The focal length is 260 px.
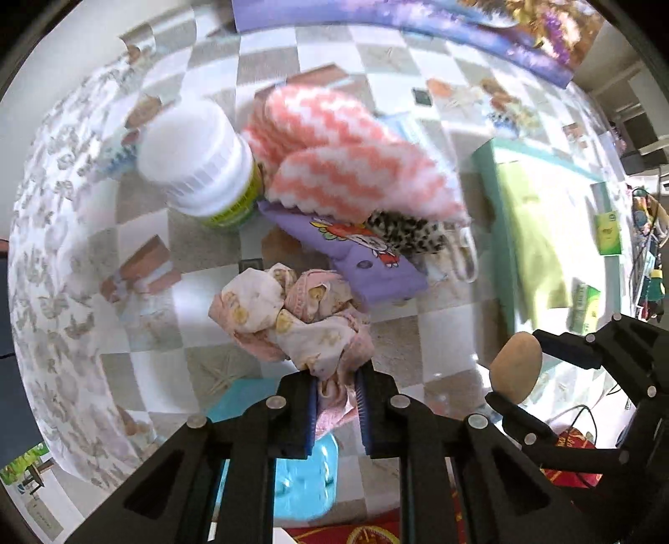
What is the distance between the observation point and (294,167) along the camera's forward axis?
132 millimetres

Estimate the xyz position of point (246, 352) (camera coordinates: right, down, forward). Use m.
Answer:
(-0.069, 0.052, 0.193)

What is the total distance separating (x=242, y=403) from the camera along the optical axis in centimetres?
13.2

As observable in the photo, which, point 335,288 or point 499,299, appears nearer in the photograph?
point 335,288

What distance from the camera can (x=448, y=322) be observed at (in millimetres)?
207

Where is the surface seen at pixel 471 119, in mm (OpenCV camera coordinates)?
(152, -186, 208)

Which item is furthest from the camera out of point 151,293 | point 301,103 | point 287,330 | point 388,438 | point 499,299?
point 499,299

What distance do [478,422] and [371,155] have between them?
0.426 ft

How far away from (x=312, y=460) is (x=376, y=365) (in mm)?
106

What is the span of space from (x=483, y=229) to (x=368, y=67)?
20.9 centimetres

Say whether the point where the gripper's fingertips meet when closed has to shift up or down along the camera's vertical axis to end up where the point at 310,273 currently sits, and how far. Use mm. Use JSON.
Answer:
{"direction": "up", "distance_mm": 41}

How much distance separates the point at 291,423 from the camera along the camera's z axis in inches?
2.83

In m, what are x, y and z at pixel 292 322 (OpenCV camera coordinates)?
(-0.016, 0.014, 0.100)

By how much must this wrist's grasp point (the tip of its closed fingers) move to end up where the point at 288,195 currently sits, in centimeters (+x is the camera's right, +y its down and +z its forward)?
(-2.6, -8.7, 0.9)

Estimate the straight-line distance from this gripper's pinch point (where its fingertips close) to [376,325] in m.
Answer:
0.079

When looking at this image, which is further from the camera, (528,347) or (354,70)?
(354,70)

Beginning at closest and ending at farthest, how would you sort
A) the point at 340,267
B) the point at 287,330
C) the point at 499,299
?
the point at 287,330 < the point at 340,267 < the point at 499,299

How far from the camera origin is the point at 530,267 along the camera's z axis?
0.187 meters

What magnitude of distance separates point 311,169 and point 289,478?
168 mm

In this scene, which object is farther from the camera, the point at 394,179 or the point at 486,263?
the point at 486,263

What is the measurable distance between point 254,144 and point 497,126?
0.884 feet

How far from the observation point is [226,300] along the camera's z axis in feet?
0.340

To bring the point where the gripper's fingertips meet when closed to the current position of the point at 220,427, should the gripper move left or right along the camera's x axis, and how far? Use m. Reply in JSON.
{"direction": "left", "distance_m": 0.037}

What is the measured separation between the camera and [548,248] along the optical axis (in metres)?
0.185

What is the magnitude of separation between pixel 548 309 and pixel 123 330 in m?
0.426

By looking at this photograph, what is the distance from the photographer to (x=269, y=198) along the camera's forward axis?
0.146 metres

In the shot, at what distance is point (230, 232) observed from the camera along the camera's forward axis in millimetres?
191
